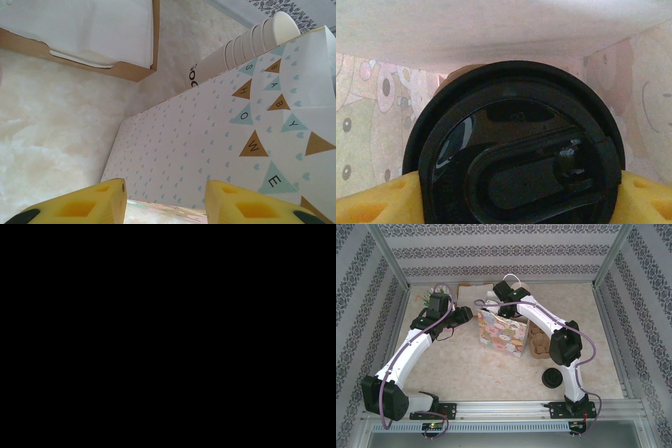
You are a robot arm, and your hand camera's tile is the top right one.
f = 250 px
how far is the hand from the coffee seen at x=516, y=153 at the finger tips
No need to be exact.
Answer:
0.02m.
